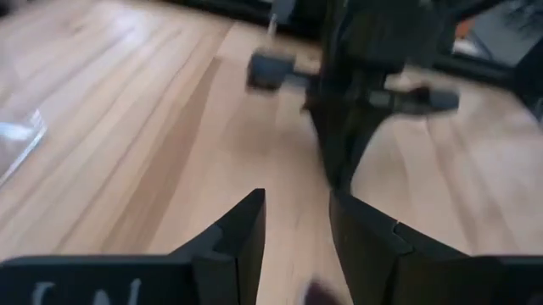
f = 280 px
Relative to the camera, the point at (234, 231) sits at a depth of 7.1 centimetres.
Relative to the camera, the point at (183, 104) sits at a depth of 27.3 centimetres.
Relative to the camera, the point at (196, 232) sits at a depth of 19.0 centimetres.
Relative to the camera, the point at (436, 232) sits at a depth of 23.0 centimetres.
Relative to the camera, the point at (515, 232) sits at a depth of 24.8 centimetres.
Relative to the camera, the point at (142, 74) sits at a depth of 29.2 centimetres.
